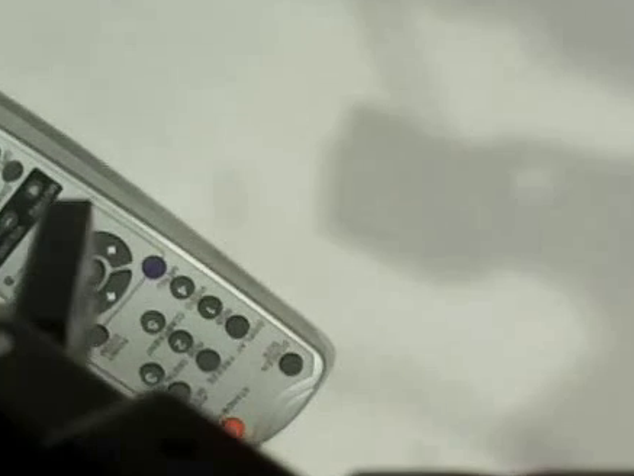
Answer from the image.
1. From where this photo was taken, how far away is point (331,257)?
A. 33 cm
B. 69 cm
A. 33 cm
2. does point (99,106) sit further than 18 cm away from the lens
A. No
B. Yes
B. Yes
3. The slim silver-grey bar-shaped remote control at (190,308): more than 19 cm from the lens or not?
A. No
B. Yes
B. Yes
